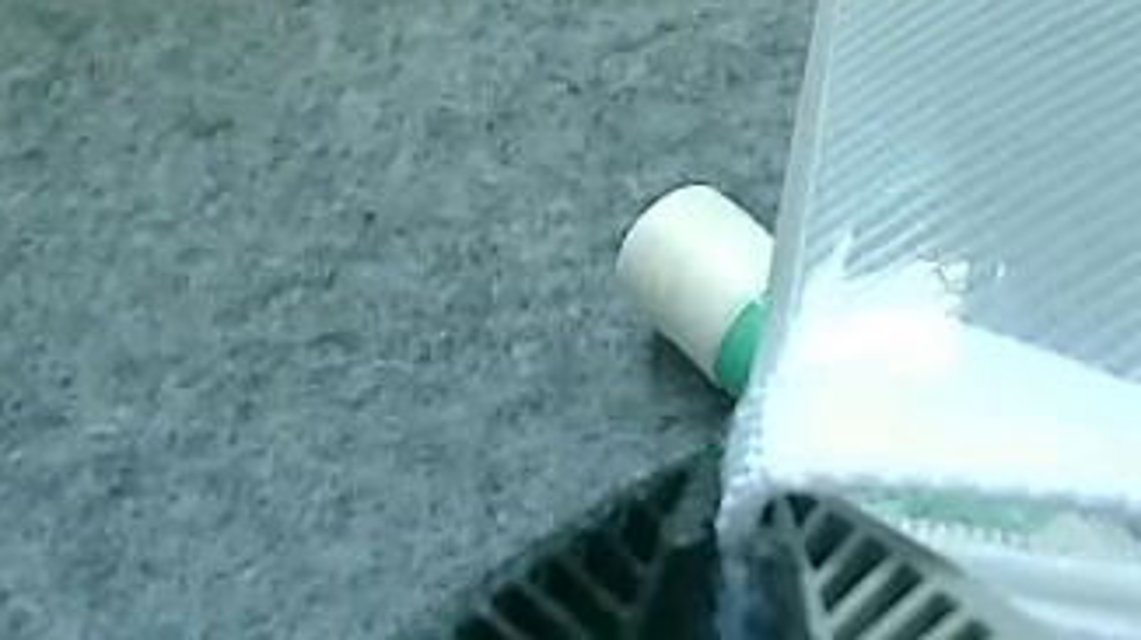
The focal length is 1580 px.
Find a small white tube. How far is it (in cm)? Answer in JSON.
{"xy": [691, 264], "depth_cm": 20.5}
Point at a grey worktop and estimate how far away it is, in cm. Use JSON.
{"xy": [113, 110], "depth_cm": 27.1}
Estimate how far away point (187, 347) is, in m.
0.241
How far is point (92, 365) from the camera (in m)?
0.244
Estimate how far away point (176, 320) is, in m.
0.245
